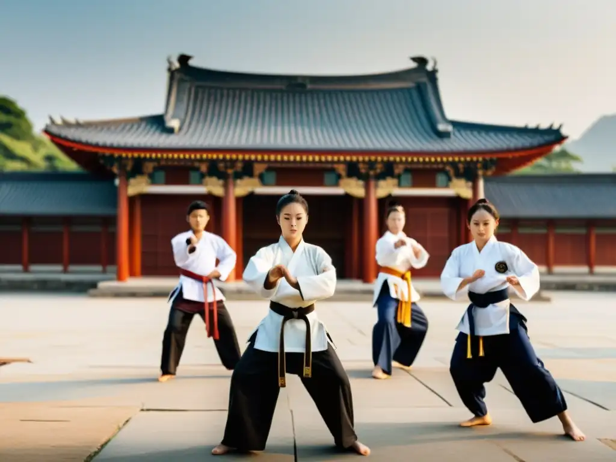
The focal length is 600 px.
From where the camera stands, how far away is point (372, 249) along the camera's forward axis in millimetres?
17141

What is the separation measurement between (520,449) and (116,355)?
5.15 m

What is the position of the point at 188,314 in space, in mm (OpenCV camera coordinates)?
(-1224, 854, 6102)

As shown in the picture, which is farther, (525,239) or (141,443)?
(525,239)

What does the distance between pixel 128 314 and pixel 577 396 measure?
905 centimetres

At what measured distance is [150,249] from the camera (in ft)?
60.5

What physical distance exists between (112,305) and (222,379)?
8648 mm

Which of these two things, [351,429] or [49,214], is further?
[49,214]

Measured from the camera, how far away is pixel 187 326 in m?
6.07

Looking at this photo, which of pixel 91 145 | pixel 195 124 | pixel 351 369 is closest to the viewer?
pixel 351 369

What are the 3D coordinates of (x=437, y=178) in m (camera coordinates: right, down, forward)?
(3.97, -1.62, 18.31)

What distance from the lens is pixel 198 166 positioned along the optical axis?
17750mm

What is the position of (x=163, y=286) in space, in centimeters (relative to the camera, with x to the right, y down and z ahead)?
(-391, 150, 1609)

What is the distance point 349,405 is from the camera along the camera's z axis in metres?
3.65

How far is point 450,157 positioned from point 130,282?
32.0ft

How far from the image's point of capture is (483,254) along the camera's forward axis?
4227 mm

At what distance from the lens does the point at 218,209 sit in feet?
61.7

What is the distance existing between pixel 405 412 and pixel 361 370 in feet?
5.79

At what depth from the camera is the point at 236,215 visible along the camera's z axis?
18.3 meters

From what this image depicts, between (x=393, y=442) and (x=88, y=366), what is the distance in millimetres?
4075

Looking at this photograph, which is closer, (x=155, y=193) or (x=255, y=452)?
(x=255, y=452)

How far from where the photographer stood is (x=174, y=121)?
1833 cm

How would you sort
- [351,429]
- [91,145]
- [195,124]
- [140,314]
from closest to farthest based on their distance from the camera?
[351,429] < [140,314] < [91,145] < [195,124]
